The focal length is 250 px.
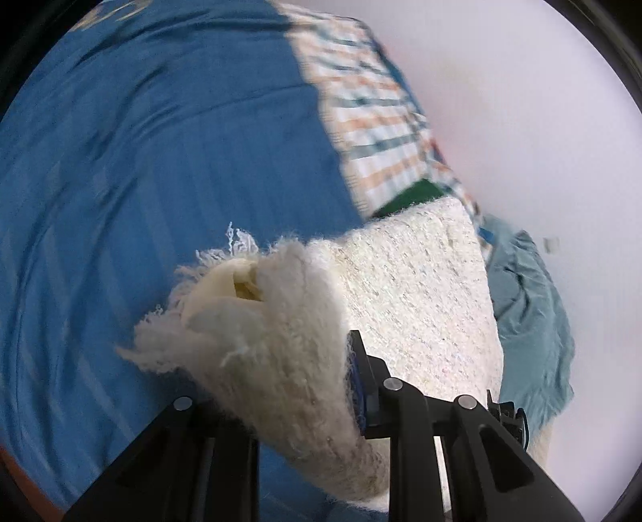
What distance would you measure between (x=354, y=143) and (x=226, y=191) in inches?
12.01

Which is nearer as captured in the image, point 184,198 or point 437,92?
point 184,198

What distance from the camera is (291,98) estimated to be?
360mm

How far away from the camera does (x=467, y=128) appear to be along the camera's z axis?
842mm

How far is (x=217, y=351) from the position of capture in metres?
0.077

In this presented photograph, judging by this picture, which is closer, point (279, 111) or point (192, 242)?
point (192, 242)

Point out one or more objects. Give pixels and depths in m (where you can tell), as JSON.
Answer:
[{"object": "blue bedspread", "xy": [161, 161]}, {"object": "green cloth", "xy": [413, 197], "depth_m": 0.523}, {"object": "cream knit garment", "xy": [405, 297], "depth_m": 0.166}]

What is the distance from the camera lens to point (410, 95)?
29.39 inches

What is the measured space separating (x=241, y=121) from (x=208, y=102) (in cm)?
6.0

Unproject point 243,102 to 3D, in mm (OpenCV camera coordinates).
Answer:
(-122, -255, 299)

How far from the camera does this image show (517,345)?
2.529ft

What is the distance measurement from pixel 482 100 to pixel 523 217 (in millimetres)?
604

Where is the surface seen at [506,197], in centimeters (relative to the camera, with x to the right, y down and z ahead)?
(88.9, -35.2, 92.7)

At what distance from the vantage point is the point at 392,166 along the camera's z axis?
21.46 inches

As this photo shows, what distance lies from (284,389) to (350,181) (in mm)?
412

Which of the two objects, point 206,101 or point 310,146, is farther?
point 310,146

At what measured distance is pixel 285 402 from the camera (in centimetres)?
7.3

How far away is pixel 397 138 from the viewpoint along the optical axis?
1.971ft
